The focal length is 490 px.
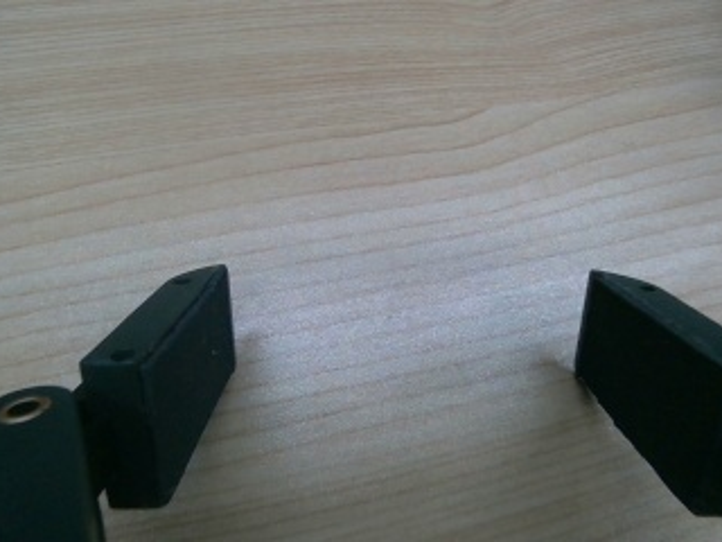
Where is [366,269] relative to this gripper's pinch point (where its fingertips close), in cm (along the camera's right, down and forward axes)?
(-0.8, -0.8, 0.6)

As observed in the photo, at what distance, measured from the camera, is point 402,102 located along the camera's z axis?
0.147 metres

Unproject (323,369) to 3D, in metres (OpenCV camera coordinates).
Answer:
(-0.008, 0.022, 0.108)

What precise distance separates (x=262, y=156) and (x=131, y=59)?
5.9 cm

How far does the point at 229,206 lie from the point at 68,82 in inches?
2.77

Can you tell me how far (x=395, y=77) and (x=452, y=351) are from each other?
0.289 ft

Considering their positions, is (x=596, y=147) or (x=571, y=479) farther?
(x=596, y=147)

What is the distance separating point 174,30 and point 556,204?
5.20 inches

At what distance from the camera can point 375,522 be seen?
3.69 inches

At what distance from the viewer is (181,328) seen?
0.071 meters

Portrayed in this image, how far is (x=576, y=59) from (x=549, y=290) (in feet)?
0.281

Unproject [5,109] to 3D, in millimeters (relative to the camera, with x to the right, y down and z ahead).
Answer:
(-104, -47, 142)

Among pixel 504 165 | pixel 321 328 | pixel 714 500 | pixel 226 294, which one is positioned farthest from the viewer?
pixel 504 165

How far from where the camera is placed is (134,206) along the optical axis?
5.01 inches

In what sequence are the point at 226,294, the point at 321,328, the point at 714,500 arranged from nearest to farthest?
the point at 714,500 → the point at 226,294 → the point at 321,328

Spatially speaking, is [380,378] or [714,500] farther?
[380,378]

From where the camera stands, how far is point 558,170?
136mm

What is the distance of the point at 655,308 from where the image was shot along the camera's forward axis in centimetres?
7.6

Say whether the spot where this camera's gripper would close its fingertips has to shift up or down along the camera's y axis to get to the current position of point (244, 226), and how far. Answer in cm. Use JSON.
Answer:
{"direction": "up", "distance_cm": 1.9}

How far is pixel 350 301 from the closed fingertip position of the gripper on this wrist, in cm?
1.2

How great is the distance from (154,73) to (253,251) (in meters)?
0.073

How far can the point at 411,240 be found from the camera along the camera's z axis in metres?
0.124

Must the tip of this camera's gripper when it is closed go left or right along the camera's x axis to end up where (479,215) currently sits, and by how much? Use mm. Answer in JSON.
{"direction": "right", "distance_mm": 22}

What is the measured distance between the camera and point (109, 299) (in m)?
0.115

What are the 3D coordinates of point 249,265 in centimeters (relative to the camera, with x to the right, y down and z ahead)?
(-2.7, -0.1, 12.0)

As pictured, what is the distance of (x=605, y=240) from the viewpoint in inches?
4.94

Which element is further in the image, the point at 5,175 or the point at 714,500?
the point at 5,175
